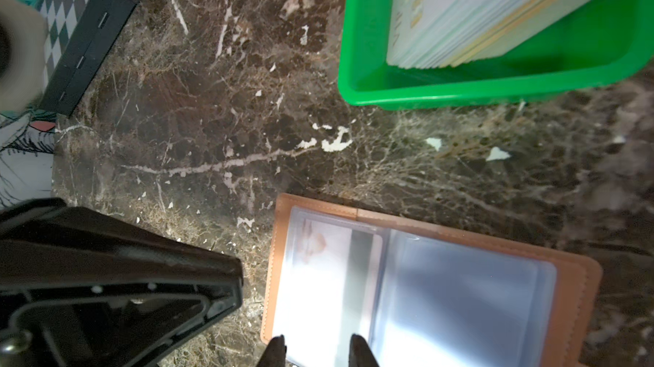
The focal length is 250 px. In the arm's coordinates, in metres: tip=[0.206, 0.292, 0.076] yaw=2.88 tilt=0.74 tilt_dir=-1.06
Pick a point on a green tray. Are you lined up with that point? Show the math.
Green tray: at (601, 43)
Going straight down, the gripper lands at: (362, 308)
Error right in the picture: about 0.098 m
Error up in the picture: about 0.112 m
Picture right, in the arm's axes = (cos(yaw), sin(yaw)) = (cos(2.88), sin(2.88)) = (-0.966, 0.259)
Picture up, in the arm's axes = (-sin(yaw), cos(yaw)) = (-0.259, -0.966)
Move = error right * picture right + error up * picture up = 0.098 * (-0.966, 0.259) + 0.112 * (-0.259, -0.966) = (-0.124, -0.083) m
New position = tip + move = (0.206, 0.292) + (-0.124, -0.083) = (0.082, 0.209) m
Distance to move = sqrt((-0.124)^2 + (-0.083)^2) = 0.149 m
Lined up (within 0.02 m)? 0.149 >= 0.02, so no
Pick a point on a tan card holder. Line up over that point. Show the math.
Tan card holder: at (579, 271)
Going straight down, the gripper lands at: (362, 308)
Error right in the picture: about 0.091 m
Error up in the picture: about 0.027 m
Picture right, in the arm's axes = (cos(yaw), sin(yaw)) = (cos(2.88), sin(2.88)) = (-0.966, 0.259)
Picture up, in the arm's axes = (-sin(yaw), cos(yaw)) = (-0.259, -0.966)
Move = error right * picture right + error up * picture up = 0.091 * (-0.966, 0.259) + 0.027 * (-0.259, -0.966) = (-0.095, -0.003) m
New position = tip + move = (0.206, 0.292) + (-0.095, -0.003) = (0.111, 0.289) m
Distance to move = sqrt((-0.095)^2 + (-0.003)^2) = 0.095 m
Lined up already (within 0.02 m)? 0.095 >= 0.02, so no
